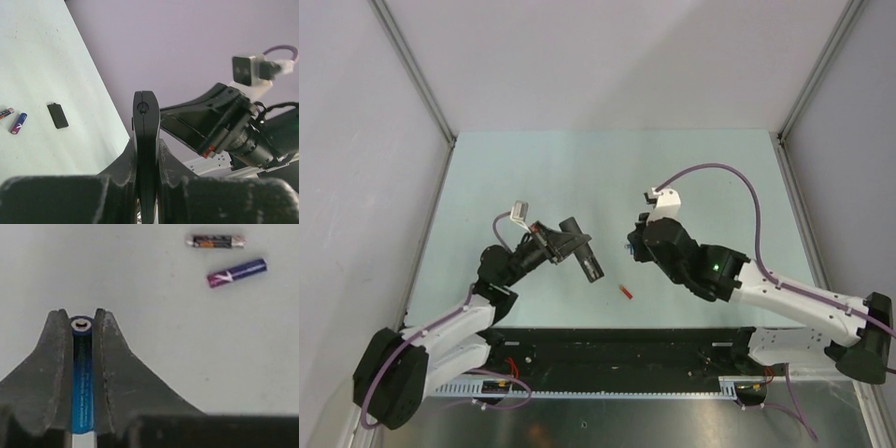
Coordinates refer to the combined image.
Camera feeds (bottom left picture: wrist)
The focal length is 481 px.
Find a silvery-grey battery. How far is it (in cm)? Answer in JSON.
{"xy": [216, 240], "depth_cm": 36.0}
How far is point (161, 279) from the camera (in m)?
0.371
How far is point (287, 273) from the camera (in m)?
0.350
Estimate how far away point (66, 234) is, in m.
0.398
